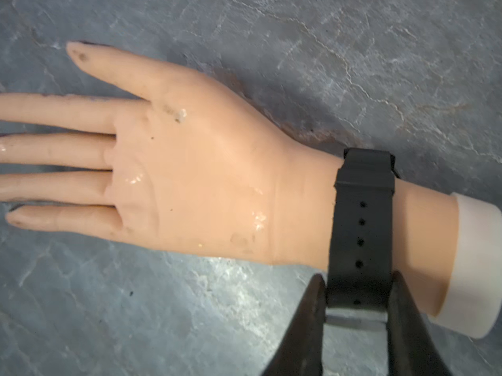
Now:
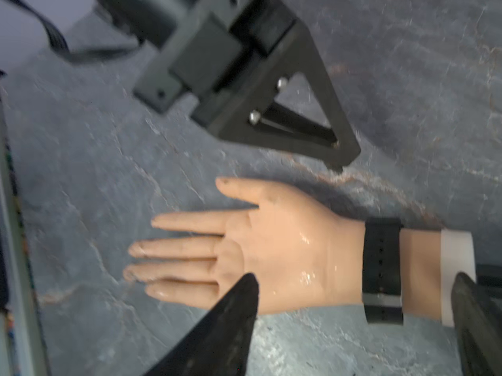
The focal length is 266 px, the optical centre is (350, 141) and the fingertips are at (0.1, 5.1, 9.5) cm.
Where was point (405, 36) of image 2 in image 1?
out of view
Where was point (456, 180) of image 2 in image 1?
[476, 168]
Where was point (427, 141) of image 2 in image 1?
[447, 104]
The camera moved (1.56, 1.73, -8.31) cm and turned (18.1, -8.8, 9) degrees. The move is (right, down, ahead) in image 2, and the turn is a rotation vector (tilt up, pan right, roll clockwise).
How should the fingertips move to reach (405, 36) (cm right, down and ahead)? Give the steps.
Same point in image 1: out of view, so can't triangulate
Depth ≈ 28.3 cm
Right of the camera ≈ 5.8 cm
Down from the camera ≈ -10.4 cm
Offset = (right, down, depth) - fingertips = (5.8, -10.4, 28.3) - (0.1, 5.1, 9.5) = (5.7, -15.5, 18.8) cm
Would closing now pinch that exact spot? no
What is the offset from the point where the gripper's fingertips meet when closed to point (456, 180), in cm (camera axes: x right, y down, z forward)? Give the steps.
Same point in image 1: (476, 168)
Lens distortion: small
Without the rotation = (476, 168) rotated by (-18.1, 8.8, -9) degrees = (554, 238)
Disparity in x = 554 - 456 = 98 px
Pixels from centre = 554 - 350 = 204 px
Depth = (focal length * move right - pixels from centre * move ahead) / disparity = (266 * 1.56 - 204 * (-8.31)) / 98 = (414.96 - (-1695.24)) / 98 = 2110.2 / 98 = 21.5 cm
Right of the camera ≈ 8.6 cm
Down from the camera ≈ 3.0 cm
Offset = (right, down, depth) - fingertips = (8.6, 3.0, 21.5) - (0.1, 5.1, 9.5) = (8.5, -2.1, 12.0) cm
Would closing now pinch that exact spot? no
